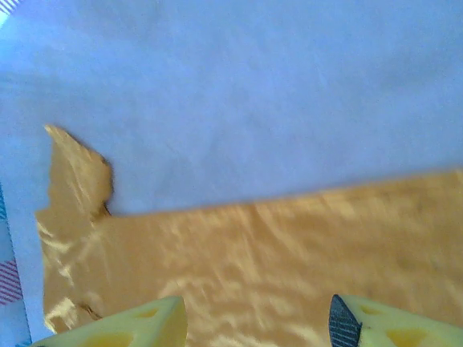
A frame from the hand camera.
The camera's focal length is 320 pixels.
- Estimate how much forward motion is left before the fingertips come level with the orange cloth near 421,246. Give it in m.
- 0.080 metres
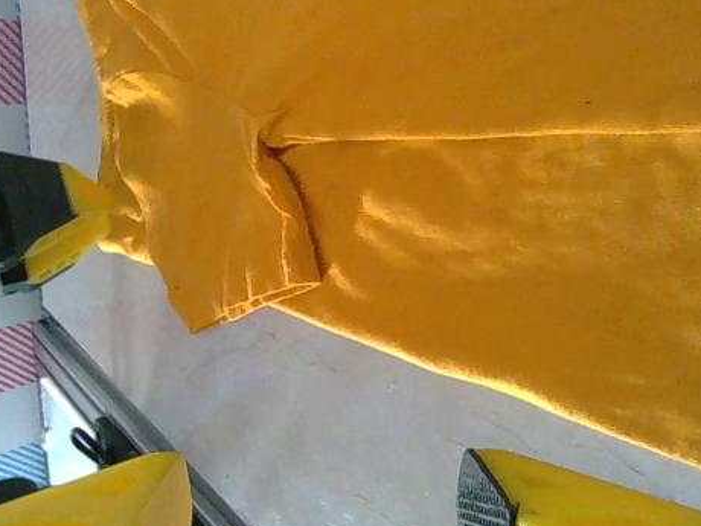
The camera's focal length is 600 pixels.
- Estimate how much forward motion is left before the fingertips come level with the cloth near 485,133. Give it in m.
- 0.142 metres
